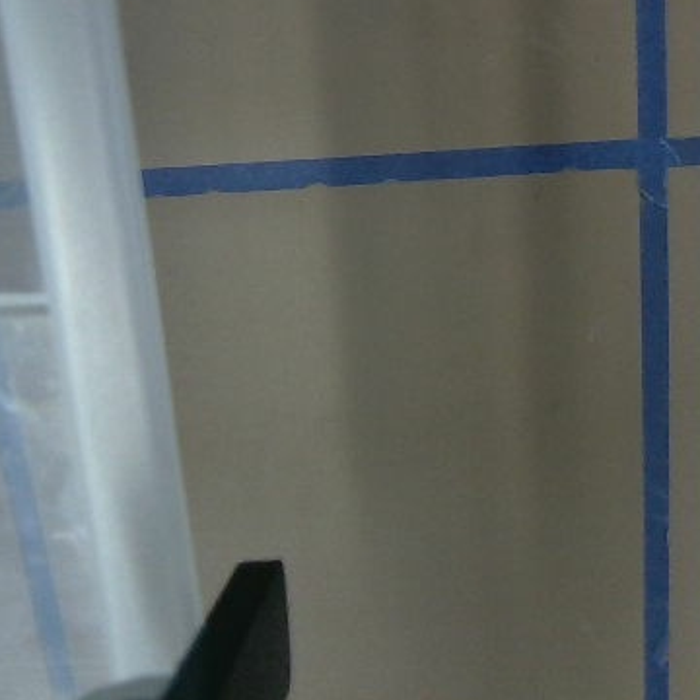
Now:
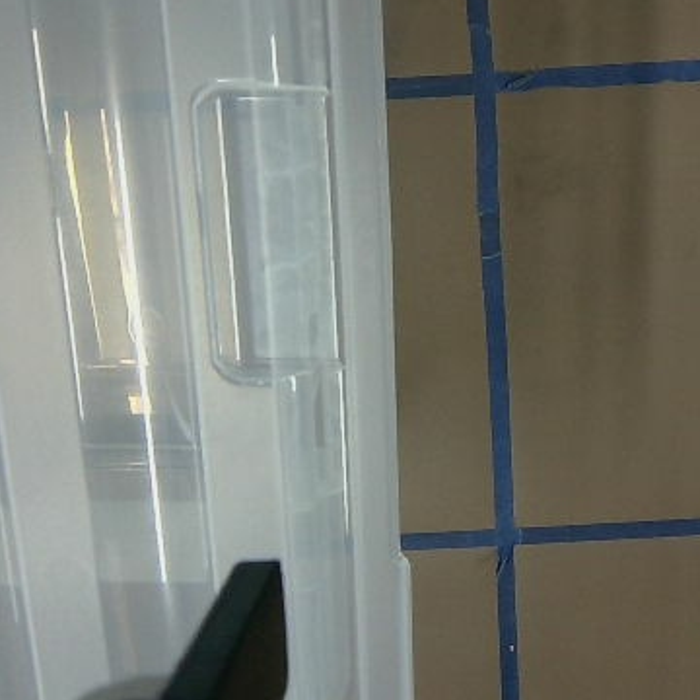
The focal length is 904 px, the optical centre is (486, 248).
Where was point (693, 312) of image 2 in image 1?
[287, 489]
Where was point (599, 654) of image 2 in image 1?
out of view
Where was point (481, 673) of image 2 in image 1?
out of view
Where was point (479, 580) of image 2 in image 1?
out of view
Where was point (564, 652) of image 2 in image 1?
out of view
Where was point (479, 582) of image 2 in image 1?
out of view
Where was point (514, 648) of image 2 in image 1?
out of view
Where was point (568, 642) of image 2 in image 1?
out of view
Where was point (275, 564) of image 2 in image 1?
on the gripper
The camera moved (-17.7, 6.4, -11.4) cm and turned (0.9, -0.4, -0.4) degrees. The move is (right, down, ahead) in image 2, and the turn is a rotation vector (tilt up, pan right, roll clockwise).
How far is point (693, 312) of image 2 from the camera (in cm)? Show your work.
In image 1: (287, 489)
Lens distortion: small
Corrected for the turn = (287, 489) rotated by (-0.9, 0.4, 0.4) degrees = (291, 503)
Shift in x = 291 - 693 = -402 px
Pixels from centre = 291 - 486 = -195 px
Depth = (focal length × move right - pixels from centre × move ahead) / shift = (904 × (-17.7) - (-195) × (-11.4)) / (-402) = (-16000.8 - 2223) / (-402) = -18223.8 / (-402) = 45.3 cm
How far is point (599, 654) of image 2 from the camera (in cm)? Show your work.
In image 1: out of view, so can't triangulate
Estimated depth ≈ 50.1 cm
